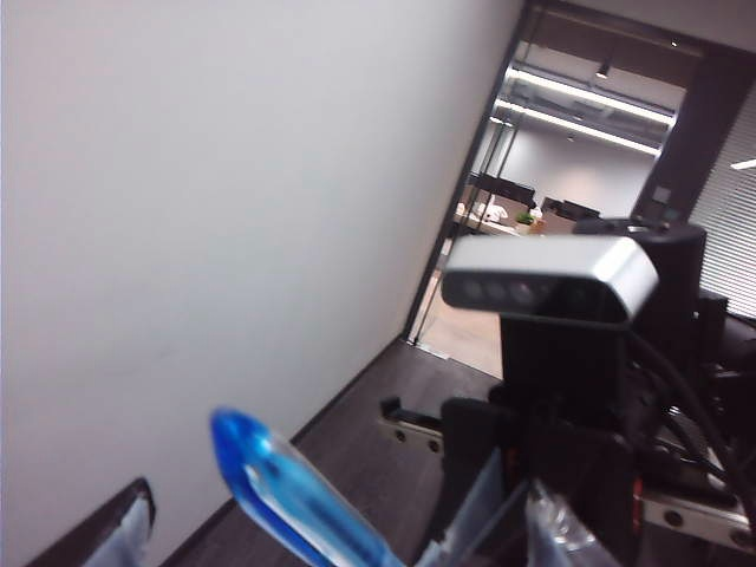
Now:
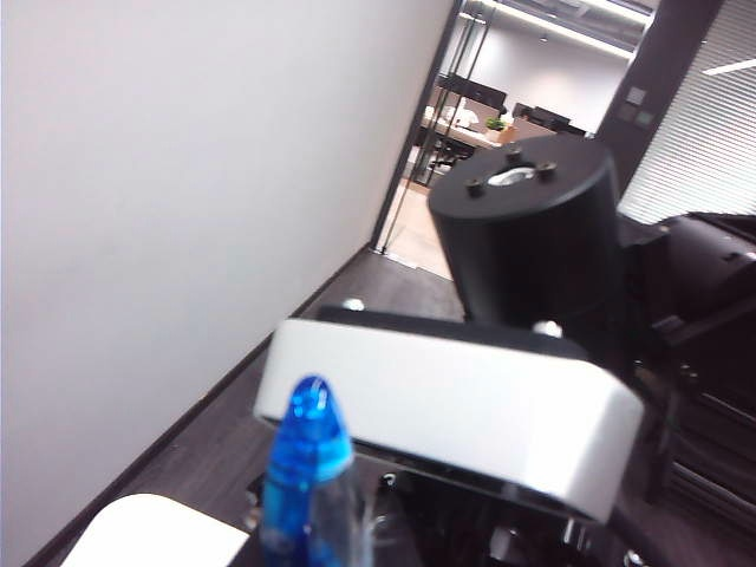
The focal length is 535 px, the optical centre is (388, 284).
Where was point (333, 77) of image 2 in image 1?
[371, 185]
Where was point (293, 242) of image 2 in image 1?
[331, 335]
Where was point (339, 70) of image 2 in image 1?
[377, 179]
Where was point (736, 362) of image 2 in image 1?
moved
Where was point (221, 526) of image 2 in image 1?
out of view
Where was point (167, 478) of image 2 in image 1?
out of view
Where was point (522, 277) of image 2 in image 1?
moved
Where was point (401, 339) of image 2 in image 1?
moved
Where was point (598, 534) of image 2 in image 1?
out of view
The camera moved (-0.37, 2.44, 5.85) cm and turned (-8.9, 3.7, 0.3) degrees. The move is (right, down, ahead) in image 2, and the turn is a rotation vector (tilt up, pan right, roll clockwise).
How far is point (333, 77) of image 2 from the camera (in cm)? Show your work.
Same point in image 1: (371, 185)
Lens distortion: small
With the camera's turn undone = (371, 185) rotated by (8.9, -3.7, -0.3) degrees = (334, 95)
Shift in y = 95 - 77 = 18 px
Pixels from centre = 95 - 284 = -189 px
Depth = (focal length * move down - pixels from centre * move ahead) / shift = (535 * 2.44 - (-189) * 5.85) / 18 = (1305.4 - (-1105.65)) / 18 = 2411.05 / 18 = 133.9 cm
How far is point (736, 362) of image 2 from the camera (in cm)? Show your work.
Same point in image 1: it moved, so can't triangulate
Depth ≈ 18.7 cm
